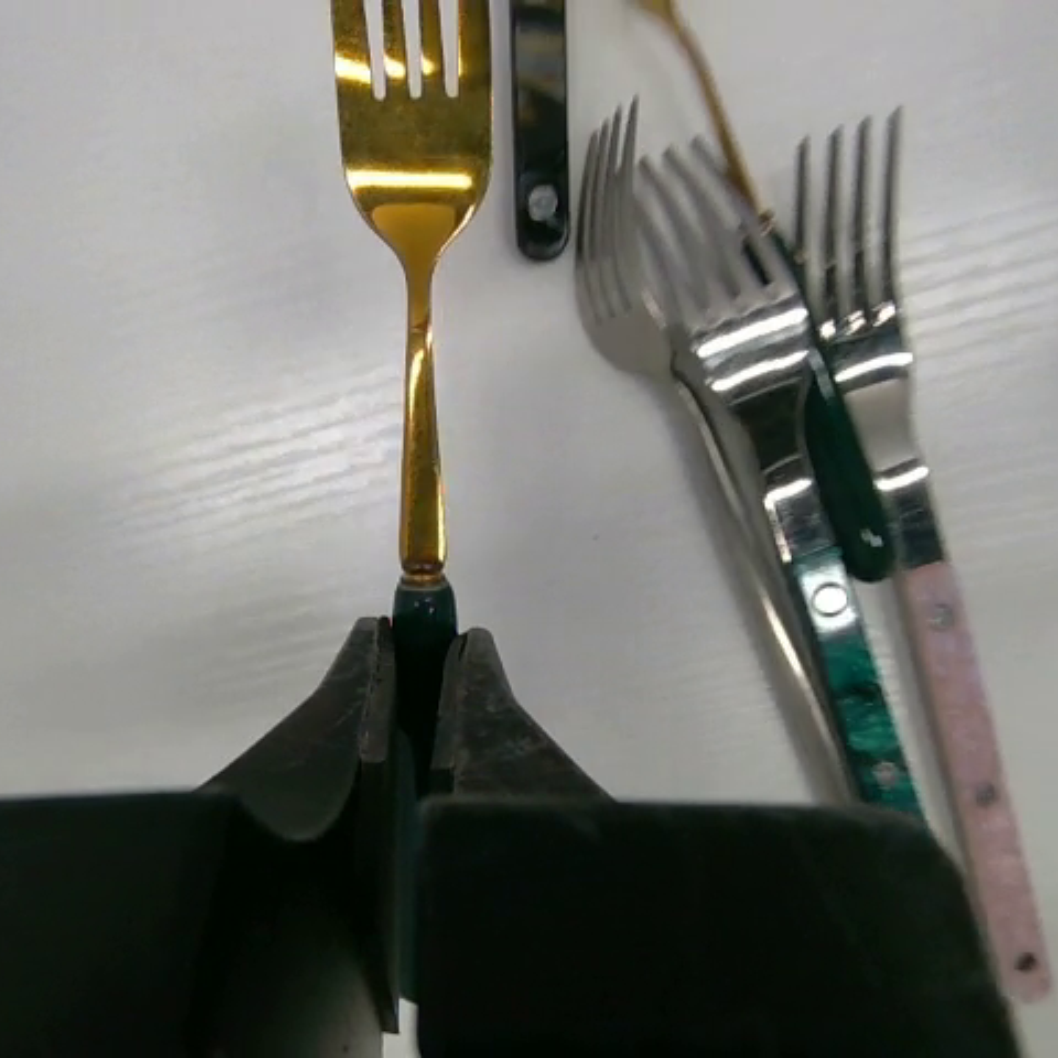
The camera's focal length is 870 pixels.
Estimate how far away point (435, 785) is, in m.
0.079
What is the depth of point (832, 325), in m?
0.195
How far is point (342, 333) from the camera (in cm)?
20.3
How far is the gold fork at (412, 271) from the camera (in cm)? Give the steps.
Physical size ≈ 7.6 cm
Endpoints: (412, 95), (412, 583)
Size in the image = 583 - 95 = 488 px
Distance = focal length · physical size / size in the image = 870 · 7.6 / 488 = 13.5 cm
